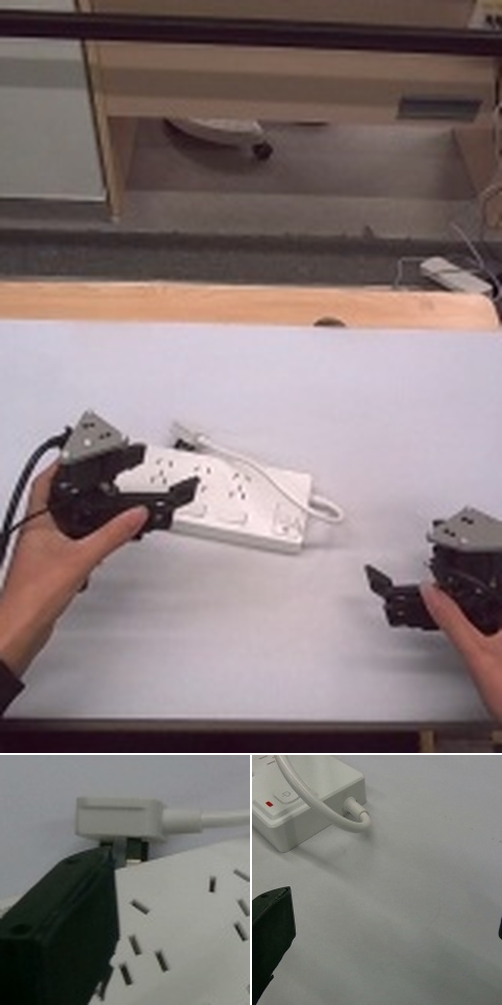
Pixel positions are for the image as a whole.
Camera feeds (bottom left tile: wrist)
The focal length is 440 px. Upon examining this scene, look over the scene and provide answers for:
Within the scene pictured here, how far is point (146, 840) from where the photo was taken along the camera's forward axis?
0.639 ft

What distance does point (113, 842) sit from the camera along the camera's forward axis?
199mm

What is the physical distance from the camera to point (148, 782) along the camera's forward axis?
0.805ft

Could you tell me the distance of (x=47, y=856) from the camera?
21.3cm

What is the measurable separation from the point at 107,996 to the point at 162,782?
5.40 inches

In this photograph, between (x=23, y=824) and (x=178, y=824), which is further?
(x=23, y=824)

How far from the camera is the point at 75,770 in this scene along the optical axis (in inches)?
9.86

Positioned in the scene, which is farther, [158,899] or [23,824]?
[23,824]

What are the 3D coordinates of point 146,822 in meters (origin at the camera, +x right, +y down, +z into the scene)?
(0.009, -0.023, 0.180)

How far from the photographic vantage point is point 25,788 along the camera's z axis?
0.241 m

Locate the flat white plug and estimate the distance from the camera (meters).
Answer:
(122,818), 0.182 meters

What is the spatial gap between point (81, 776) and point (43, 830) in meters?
0.043

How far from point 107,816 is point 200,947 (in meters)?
0.066

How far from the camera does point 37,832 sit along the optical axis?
0.222 metres

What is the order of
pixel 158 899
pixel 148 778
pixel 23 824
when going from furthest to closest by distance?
pixel 148 778, pixel 23 824, pixel 158 899

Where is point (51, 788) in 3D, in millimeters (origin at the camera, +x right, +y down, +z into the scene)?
(-37, -48, 241)

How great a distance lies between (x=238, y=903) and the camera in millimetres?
167

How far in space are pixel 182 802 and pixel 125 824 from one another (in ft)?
0.214
